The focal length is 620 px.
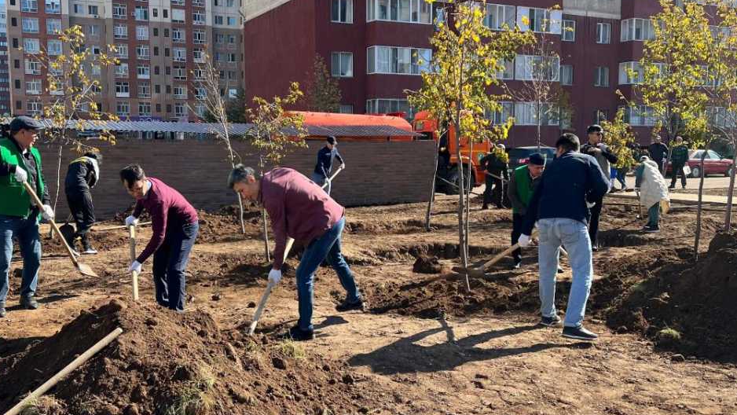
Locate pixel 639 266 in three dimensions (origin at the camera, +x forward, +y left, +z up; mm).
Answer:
(7139, -3100, -669)

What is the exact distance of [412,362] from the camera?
4.62 metres

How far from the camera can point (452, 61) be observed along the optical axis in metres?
6.75

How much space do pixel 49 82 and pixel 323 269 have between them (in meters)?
6.01

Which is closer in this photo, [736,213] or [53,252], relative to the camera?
[53,252]

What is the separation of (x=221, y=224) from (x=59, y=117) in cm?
329

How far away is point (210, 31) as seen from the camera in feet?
247

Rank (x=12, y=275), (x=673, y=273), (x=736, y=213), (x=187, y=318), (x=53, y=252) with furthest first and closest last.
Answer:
(x=736, y=213), (x=53, y=252), (x=12, y=275), (x=673, y=273), (x=187, y=318)

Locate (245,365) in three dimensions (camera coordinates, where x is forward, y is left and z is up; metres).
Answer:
(3.89, 0.77, -0.99)

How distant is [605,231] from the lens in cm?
1067

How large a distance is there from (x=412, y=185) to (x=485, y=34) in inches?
367

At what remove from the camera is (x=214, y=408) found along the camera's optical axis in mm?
3260

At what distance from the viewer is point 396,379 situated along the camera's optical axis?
431 centimetres

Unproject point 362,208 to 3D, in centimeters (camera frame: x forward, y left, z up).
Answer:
(1491, 14, -3)

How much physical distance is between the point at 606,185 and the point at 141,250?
267 inches

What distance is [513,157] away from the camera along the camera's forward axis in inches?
728

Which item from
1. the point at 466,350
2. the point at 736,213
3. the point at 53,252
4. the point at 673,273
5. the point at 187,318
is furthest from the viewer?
the point at 736,213

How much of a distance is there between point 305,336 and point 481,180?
48.9ft

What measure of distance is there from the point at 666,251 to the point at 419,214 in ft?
20.4

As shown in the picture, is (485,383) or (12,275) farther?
(12,275)

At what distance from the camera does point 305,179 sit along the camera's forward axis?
504cm

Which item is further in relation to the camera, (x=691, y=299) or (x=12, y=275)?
(x=12, y=275)

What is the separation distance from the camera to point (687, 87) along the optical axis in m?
9.59
